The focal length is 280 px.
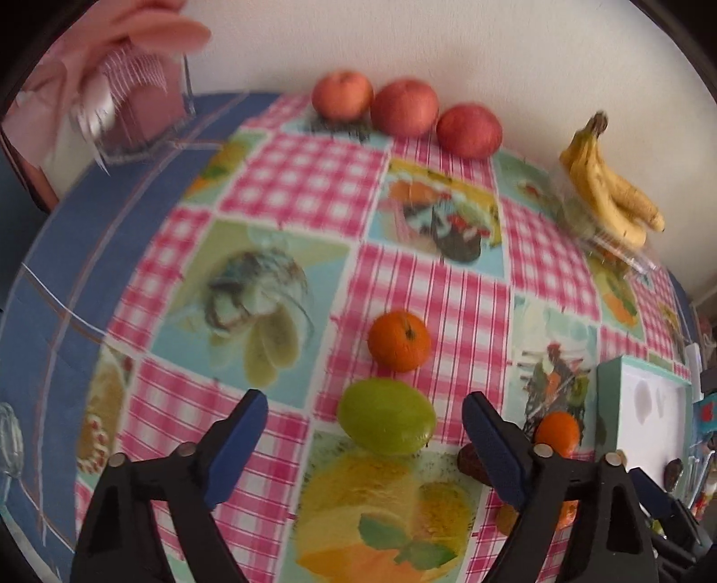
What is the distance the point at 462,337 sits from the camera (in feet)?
0.59

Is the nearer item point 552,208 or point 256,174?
point 256,174

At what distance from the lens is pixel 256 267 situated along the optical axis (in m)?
0.18

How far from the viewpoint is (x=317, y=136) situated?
9.46 inches

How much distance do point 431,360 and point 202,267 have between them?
0.561ft

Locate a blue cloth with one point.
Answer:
[103, 232]

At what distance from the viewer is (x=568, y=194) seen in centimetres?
21.6

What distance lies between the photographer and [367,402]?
0.12 meters

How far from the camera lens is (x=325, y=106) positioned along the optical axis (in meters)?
0.24

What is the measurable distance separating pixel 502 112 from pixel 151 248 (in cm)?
43.0

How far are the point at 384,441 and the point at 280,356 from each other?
0.256 ft

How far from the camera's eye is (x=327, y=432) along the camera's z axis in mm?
145

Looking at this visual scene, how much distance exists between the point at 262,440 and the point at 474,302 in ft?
0.55

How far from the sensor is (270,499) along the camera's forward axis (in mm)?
124

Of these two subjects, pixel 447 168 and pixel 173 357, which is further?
pixel 447 168

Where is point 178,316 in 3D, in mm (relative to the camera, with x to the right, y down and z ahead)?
(-125, 0, 156)

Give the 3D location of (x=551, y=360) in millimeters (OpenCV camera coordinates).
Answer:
(152, 36, 182)

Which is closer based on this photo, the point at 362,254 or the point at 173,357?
the point at 173,357
